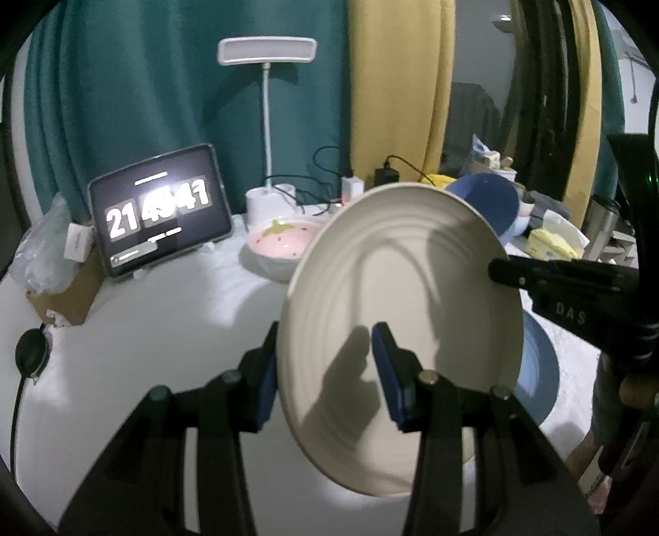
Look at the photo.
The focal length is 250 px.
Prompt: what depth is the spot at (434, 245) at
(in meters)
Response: 0.162

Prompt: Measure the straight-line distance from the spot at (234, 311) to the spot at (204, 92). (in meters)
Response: 0.394

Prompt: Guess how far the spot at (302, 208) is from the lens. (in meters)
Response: 0.487

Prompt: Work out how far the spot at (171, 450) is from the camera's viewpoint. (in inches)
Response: 1.9

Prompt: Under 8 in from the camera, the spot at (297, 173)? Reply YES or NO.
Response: NO

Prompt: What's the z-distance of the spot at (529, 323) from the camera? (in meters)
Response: 0.232

